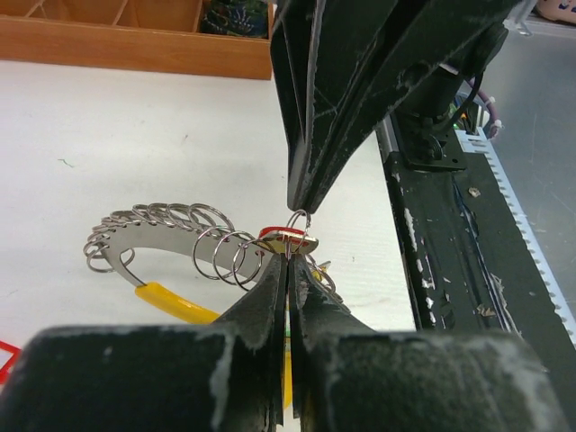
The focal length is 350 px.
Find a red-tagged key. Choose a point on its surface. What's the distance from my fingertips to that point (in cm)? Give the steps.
Where the fingertips would meet: pixel (287, 260), depth: about 14.9 cm
Red-tagged key: pixel (279, 236), depth: about 14.5 cm
Ahead = object depth - fingertip depth = 14.5 - 14.9 = -0.4 cm
Right of the fingertips: about -0.3 cm
Down from the fingertips: about -1.1 cm
Distance = sqrt(ahead^2 + right^2 + down^2) = sqrt((-0.4)^2 + (-0.3)^2 + (-1.1)^2) = 1.2 cm
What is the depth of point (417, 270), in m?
0.299
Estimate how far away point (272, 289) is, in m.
0.102
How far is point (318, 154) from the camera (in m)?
0.130
